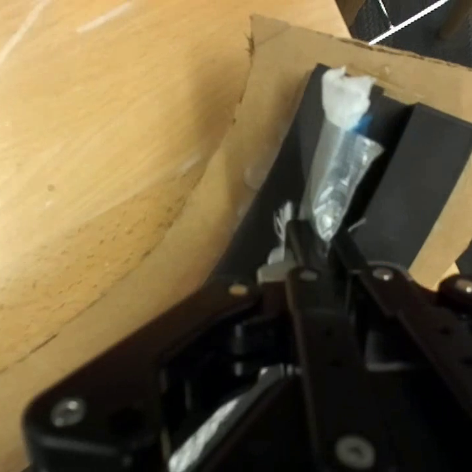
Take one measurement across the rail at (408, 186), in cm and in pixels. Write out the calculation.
Actual size ≈ 3.0 cm
Edge pixels: (382, 174), (445, 203)
Size in the image = √((445 − 382)² + (203 − 174)²) = 69 px
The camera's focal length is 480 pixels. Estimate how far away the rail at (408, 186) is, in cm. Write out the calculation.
Distance from the camera = focal length × actual size ÷ size in the image = 480 × 3.0 ÷ 69 = 20.9 cm
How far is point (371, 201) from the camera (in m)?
0.196
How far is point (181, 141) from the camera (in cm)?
27.5
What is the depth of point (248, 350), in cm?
12.2
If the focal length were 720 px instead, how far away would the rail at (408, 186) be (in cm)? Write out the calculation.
Distance from the camera = focal length × actual size ÷ size in the image = 720 × 3.0 ÷ 69 = 31.3 cm
